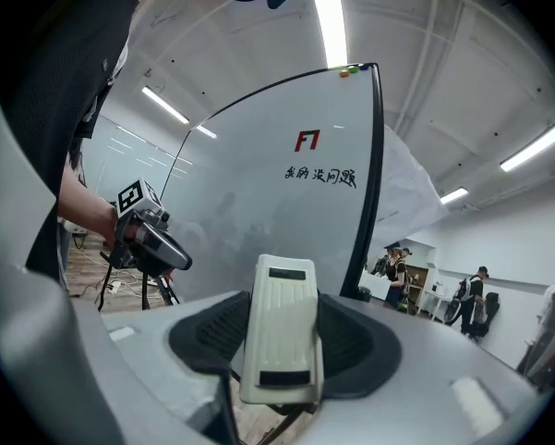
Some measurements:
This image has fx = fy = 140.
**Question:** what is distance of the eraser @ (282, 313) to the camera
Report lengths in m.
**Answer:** 0.089

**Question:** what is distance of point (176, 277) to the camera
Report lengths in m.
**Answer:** 0.456

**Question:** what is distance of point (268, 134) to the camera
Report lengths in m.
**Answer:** 0.343

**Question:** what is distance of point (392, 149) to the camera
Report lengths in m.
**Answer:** 0.197

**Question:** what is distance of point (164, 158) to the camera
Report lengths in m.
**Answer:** 3.023

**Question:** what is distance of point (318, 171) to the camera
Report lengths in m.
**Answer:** 0.245

